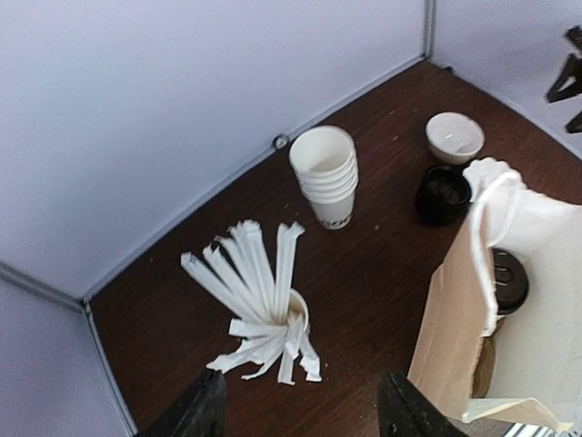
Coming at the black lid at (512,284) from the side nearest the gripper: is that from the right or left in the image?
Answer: left
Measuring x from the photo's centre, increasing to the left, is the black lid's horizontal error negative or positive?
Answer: negative
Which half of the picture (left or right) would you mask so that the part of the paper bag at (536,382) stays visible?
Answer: left
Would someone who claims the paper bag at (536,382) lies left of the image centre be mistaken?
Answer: yes
